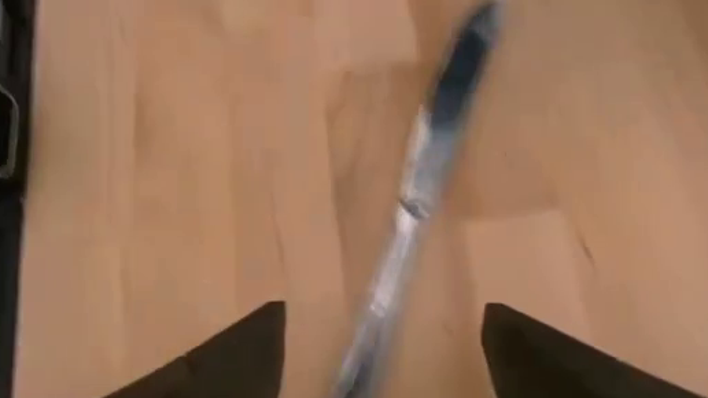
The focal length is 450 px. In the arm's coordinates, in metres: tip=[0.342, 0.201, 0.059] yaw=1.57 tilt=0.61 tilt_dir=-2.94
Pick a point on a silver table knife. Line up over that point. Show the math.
Silver table knife: pixel (408, 227)
Spot straight below the gripper: (401, 331)
Error right in the image ≈ 0.004 m
Error up in the image ≈ 0.042 m
Image right, in the arm's axes = (cos(yaw), sin(yaw)) = (cos(1.57), sin(1.57)) = (0.001, 1.000)
Image up, in the arm's axes = (-sin(yaw), cos(yaw)) = (-1.000, 0.001)
Move = error right × image right + error up × image up = 0.004 × (0.001, 1.000) + 0.042 × (-1.000, 0.001) = (-0.042, 0.004) m
Goal = tip + move = (0.342, 0.201) + (-0.042, 0.004) = (0.300, 0.205) m
Length of the move = √((-0.042)² + 0.004²) = 0.042 m
Lined up before the move (within 0.02 m)? 0.042 ≥ 0.02, so no
